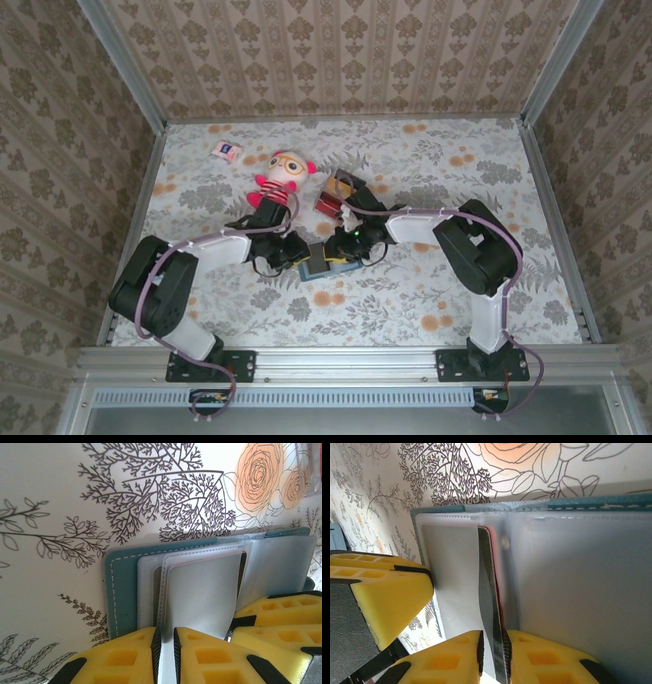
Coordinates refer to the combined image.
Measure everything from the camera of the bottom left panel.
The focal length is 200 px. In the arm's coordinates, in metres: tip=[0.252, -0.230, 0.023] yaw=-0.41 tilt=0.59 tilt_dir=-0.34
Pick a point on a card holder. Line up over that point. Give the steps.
Card holder: pixel (121, 594)
Going straight down, the gripper lands at: (160, 629)
Gap right in the image ≈ -0.016 m
Gap up in the image ≈ 0.024 m
Image right, in the arm's axes = (cos(yaw), sin(yaw)) = (cos(-0.41), sin(-0.41)) = (0.917, -0.399)
Image up, in the arm's axes = (-sin(yaw), cos(yaw)) = (0.399, 0.917)
Move = gap right × image right + gap up × image up = -0.016 × (0.917, -0.399) + 0.024 × (0.399, 0.917) = (-0.005, 0.028) m
Target = tip + move = (0.252, -0.230) + (-0.005, 0.028) = (0.247, -0.202) m
Length of the move = √((-0.005)² + 0.028²) = 0.028 m
Lined up to begin with (within 0.02 m)? 0.028 ≥ 0.02, so no
